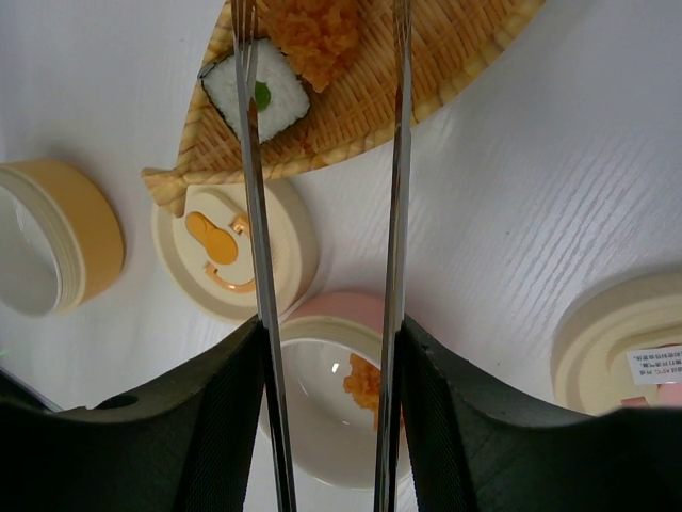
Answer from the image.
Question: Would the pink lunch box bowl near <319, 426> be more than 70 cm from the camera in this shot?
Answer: Nope.

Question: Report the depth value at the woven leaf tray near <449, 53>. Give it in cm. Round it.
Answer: About 18 cm.

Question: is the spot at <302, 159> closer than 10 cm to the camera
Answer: Nope.

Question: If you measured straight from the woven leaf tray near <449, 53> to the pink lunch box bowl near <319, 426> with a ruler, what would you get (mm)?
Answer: approx 236 mm

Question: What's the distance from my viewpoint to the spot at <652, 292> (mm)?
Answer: 190 mm, roughly.

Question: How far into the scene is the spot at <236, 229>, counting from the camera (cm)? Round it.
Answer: It's about 26 cm away.

